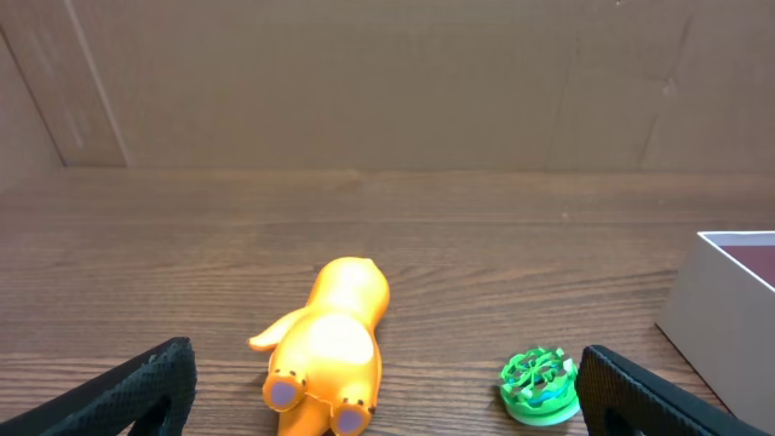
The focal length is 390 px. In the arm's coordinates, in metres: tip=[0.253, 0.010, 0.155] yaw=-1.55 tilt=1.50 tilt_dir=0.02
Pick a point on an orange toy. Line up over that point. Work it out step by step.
Orange toy: pixel (321, 386)
Spot straight below the gripper: below the picture
Offset right in the picture ≈ -0.036 m
Offset up in the picture ≈ 0.077 m
Picture right, in the arm's axes = (cos(yaw), sin(yaw)) = (cos(-1.55), sin(-1.55)) = (0.021, -1.000)
Picture up, in the arm's axes = (-sin(yaw), cos(yaw)) = (1.000, 0.021)
Move = offset right × picture right + offset up × picture up = -0.036 × (0.021, -1.000) + 0.077 × (1.000, 0.021) = (0.076, 0.038) m
Target = tip + move = (0.253, 0.010) + (0.076, 0.038) = (0.329, 0.048) m
Distance to move = √(0.076² + 0.038²) = 0.085 m
Lined up before the move (within 0.02 m)? 0.085 ≥ 0.02, so no
